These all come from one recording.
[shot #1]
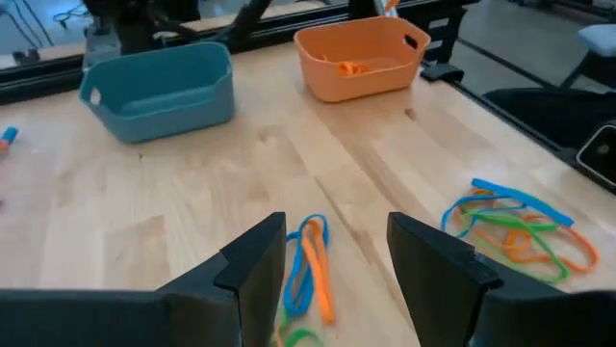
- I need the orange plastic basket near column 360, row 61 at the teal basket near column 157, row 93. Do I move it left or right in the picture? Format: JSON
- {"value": "left"}
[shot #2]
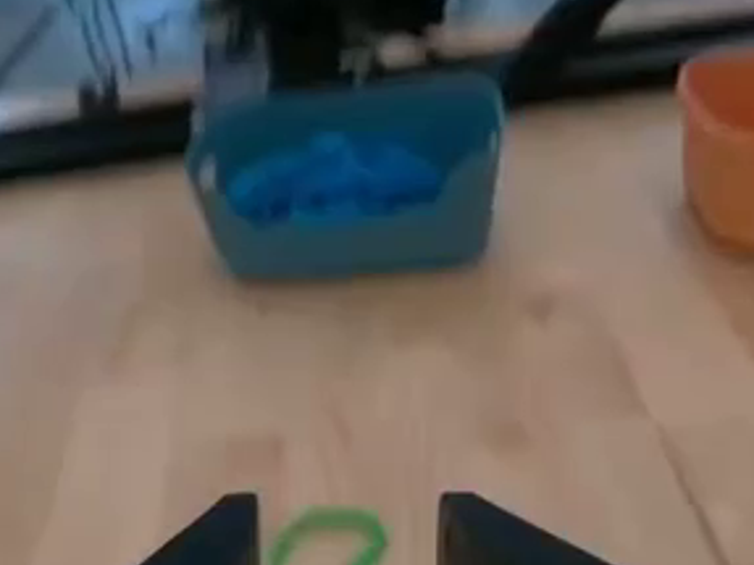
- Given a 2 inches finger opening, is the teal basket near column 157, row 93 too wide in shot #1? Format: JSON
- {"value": true}
